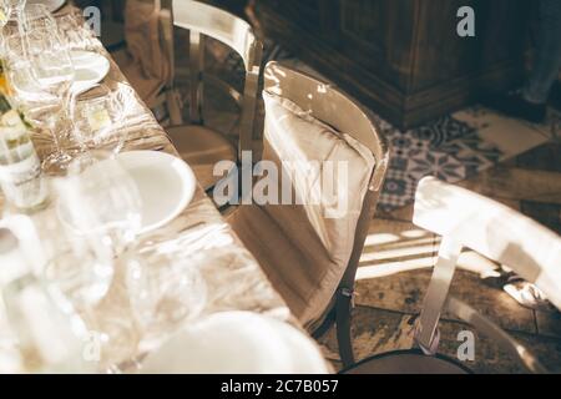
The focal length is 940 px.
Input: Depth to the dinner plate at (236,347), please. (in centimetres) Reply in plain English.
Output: The estimated depth of the dinner plate at (236,347) from the camera is 139.2 cm.
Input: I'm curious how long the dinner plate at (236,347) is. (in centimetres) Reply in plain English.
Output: The true length of the dinner plate at (236,347), not its pixel size, is 25.0 cm.
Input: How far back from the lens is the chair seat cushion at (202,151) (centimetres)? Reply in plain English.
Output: The chair seat cushion at (202,151) is at a depth of 224.0 cm.
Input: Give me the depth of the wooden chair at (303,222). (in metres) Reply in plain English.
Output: The distance between the lens and the wooden chair at (303,222) is 1.854 m.
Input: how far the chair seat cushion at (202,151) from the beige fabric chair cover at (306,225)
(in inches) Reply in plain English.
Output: The estimated distance from the beige fabric chair cover at (306,225) to the chair seat cushion at (202,151) is 19.1 in.
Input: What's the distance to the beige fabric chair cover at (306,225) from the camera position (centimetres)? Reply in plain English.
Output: The z-distance from the camera to the beige fabric chair cover at (306,225) is 184.9 cm.
